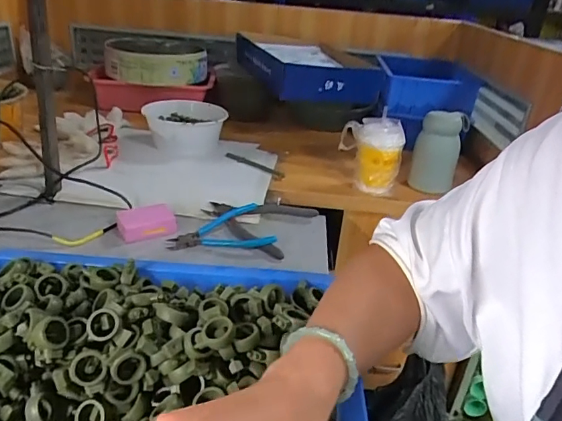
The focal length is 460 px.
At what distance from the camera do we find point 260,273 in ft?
1.555

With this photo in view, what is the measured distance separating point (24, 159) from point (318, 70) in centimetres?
57.2

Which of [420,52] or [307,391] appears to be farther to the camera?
[420,52]

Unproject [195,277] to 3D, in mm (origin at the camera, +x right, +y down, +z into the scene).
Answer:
(-86, 68, 465)

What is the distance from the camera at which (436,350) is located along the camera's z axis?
1.349 feet

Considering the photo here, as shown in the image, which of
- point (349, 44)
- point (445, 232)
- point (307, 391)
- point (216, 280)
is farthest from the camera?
point (349, 44)

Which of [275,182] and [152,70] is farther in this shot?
[152,70]

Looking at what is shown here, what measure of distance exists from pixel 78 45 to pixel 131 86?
538 mm

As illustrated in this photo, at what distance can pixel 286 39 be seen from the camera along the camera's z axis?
1.198 meters

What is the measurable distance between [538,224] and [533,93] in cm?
61.1

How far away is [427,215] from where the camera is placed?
0.387 meters

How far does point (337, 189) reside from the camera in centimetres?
85.6

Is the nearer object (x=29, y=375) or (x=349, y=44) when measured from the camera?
(x=29, y=375)

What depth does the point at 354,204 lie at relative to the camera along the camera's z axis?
841mm

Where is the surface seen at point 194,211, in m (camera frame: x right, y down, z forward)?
(-0.139, 0.002, 0.744)

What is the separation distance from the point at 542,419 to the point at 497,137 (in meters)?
0.857

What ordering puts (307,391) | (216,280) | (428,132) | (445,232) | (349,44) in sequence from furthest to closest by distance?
(349,44)
(428,132)
(216,280)
(445,232)
(307,391)

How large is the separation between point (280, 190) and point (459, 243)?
1.635ft

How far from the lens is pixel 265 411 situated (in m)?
0.245

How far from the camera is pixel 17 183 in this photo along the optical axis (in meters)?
0.775

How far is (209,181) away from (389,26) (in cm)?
69.2

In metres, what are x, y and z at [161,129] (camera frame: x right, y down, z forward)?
(-0.236, -0.159, 0.908)

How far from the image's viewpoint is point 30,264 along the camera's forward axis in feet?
1.473
